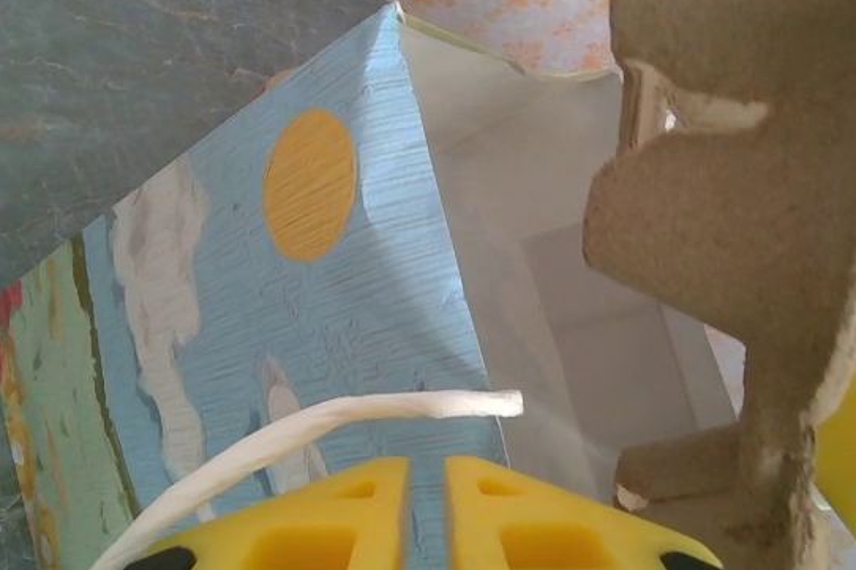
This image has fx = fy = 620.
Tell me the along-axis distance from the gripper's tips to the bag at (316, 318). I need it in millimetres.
42 mm along the approach axis.

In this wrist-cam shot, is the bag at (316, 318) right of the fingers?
no

